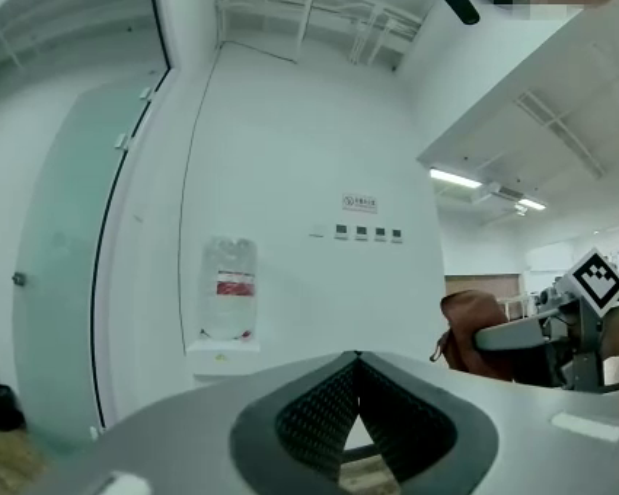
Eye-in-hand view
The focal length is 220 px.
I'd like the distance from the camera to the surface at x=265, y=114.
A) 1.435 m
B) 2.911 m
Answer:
A
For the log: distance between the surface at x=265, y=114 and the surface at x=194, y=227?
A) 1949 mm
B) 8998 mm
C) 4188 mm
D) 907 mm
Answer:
D
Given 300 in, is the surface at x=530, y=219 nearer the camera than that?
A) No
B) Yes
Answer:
B
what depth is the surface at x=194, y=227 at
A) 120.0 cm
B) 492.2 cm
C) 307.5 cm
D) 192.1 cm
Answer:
A
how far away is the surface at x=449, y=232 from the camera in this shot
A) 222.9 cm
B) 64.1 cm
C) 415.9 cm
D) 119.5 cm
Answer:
C
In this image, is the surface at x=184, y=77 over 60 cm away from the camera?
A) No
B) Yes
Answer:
B
